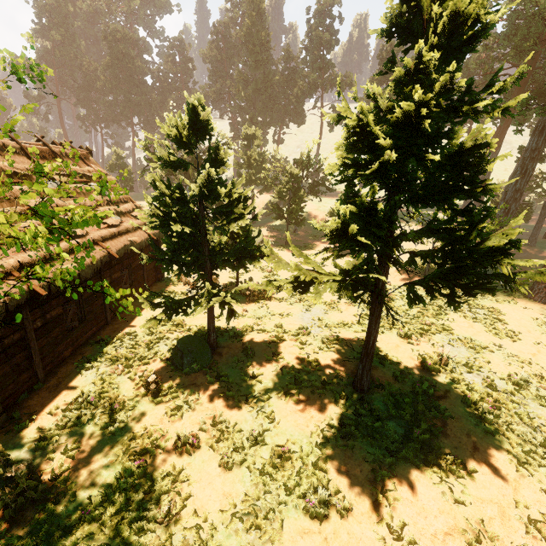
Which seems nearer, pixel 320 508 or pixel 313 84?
pixel 320 508

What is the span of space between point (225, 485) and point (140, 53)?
73021mm

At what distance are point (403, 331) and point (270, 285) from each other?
777cm

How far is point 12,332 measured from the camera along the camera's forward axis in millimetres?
8141

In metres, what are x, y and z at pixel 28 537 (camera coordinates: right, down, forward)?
(-5.05, 5.46, 5.64)

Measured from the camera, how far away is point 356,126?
5.26 m

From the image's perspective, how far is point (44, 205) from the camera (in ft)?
10.4

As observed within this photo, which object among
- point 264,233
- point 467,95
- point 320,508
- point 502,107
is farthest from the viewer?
point 264,233

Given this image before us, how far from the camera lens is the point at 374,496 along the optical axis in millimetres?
6551

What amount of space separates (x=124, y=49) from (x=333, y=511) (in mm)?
70753

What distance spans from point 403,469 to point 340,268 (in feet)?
20.2

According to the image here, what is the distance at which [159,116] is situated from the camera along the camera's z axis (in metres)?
57.7

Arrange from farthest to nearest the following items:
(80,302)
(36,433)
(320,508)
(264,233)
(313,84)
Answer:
(313,84) → (264,233) → (80,302) → (36,433) → (320,508)

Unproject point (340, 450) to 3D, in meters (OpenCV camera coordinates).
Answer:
(1.87, 4.91, 7.54)

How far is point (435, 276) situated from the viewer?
7195 millimetres

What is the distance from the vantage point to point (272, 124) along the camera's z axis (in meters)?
54.6

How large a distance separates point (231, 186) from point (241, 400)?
286 inches

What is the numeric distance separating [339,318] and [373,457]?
848 centimetres

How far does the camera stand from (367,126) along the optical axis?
203 inches

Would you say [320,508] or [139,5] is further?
[139,5]

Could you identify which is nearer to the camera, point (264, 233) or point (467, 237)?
point (467, 237)

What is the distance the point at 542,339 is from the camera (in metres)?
13.5

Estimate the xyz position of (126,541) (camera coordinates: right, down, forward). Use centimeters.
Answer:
(-304, 558, 568)
